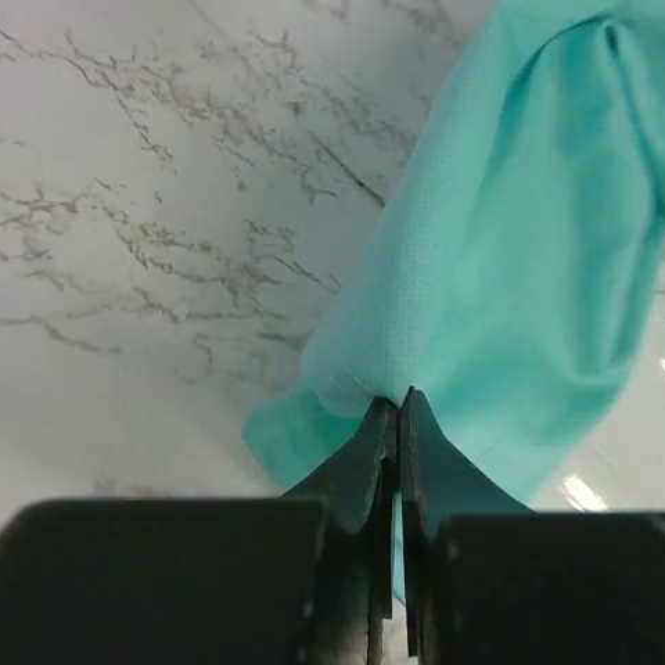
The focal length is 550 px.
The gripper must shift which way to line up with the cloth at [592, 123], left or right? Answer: right
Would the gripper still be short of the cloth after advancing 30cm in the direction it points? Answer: no
